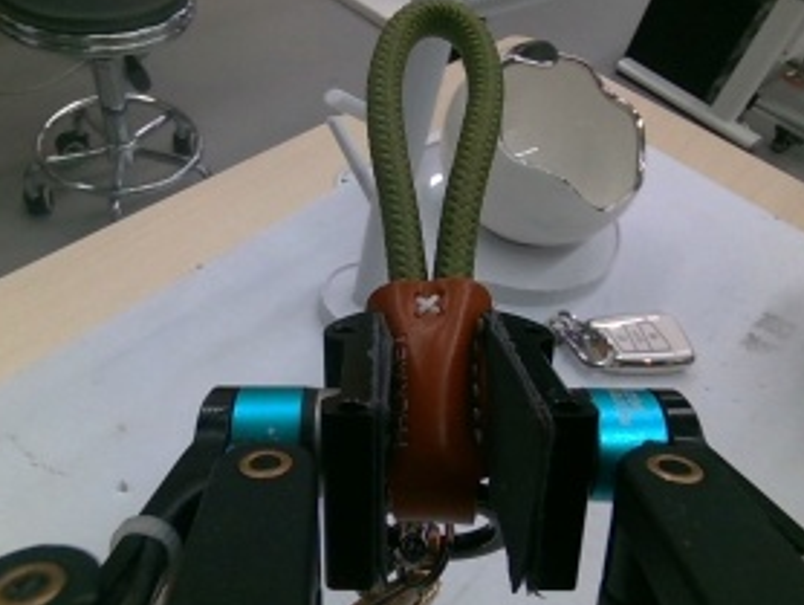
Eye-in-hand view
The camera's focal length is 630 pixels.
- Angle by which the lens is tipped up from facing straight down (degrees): 43
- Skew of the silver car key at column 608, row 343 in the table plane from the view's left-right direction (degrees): 3
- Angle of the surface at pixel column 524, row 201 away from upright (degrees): 9
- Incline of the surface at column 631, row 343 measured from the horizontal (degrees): 6
